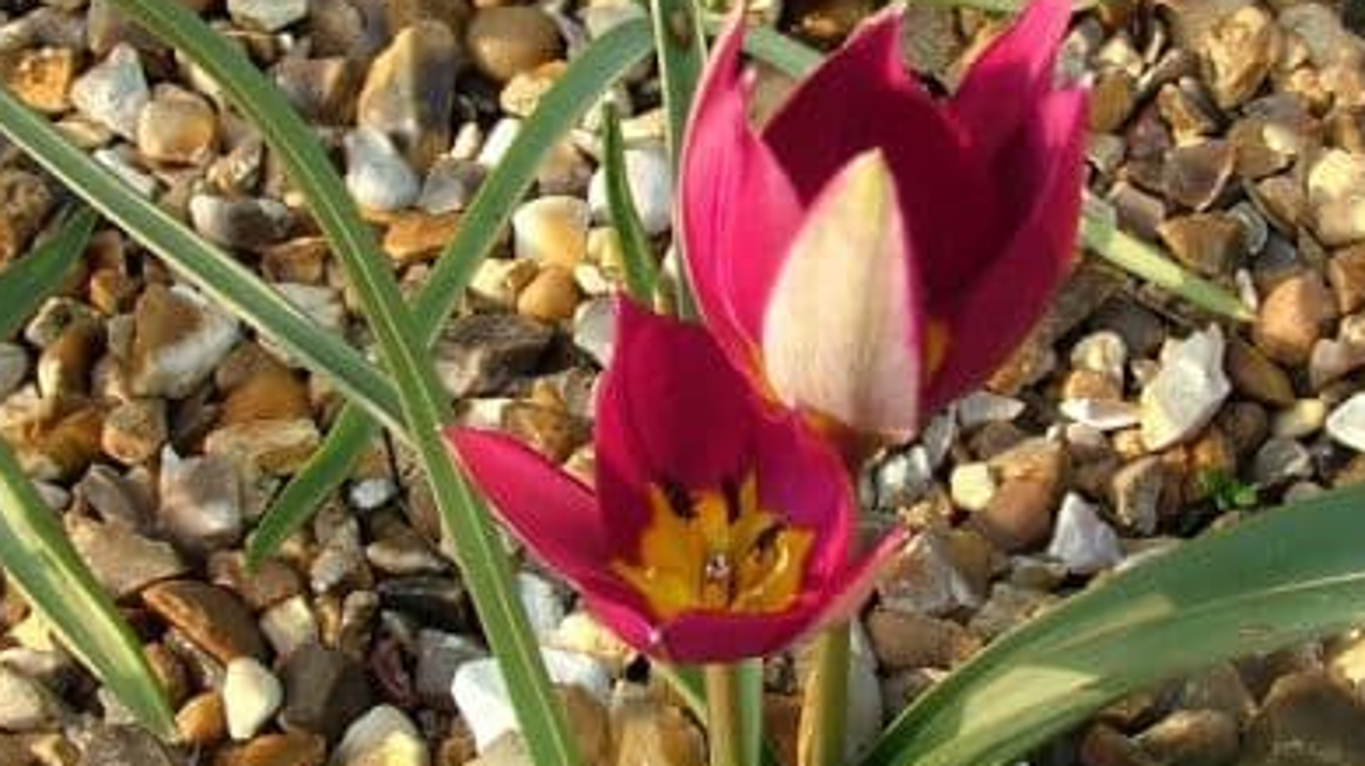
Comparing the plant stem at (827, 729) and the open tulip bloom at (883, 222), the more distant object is the plant stem.
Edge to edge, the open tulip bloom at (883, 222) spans two inches.
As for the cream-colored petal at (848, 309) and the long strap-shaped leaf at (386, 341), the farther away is the long strap-shaped leaf.
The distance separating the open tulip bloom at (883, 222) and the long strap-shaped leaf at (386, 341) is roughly five inches.
